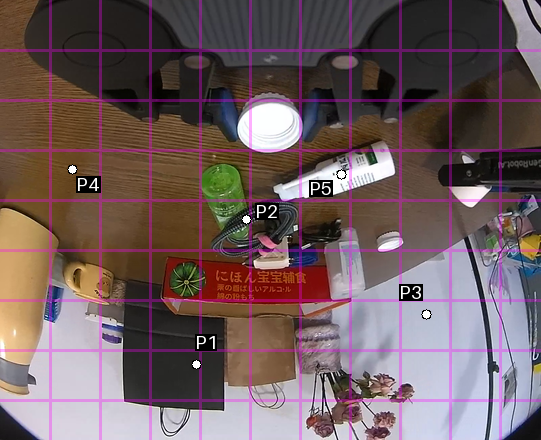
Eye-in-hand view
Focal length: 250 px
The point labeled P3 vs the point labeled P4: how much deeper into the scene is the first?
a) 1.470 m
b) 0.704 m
b
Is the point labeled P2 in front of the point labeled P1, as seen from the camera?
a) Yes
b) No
a
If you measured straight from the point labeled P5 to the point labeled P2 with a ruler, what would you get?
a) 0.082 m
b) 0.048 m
a
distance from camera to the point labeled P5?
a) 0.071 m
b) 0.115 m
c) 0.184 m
c
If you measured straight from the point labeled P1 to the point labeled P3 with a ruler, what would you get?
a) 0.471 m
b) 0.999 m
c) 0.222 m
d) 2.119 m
b
